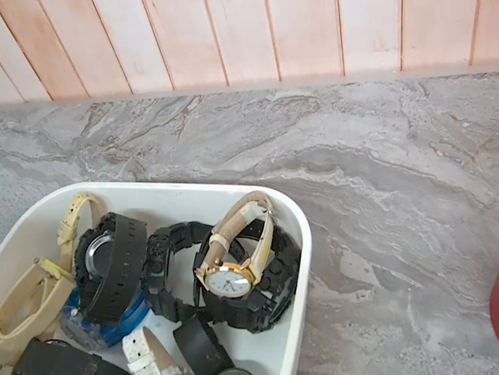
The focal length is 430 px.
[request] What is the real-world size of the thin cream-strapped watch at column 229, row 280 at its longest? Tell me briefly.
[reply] Estimated 7.6 centimetres.
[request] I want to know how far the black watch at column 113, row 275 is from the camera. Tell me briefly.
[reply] It's roughly 28.6 centimetres from the lens.
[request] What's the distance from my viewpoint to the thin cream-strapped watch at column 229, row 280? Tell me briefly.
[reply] 27.4 centimetres or so.
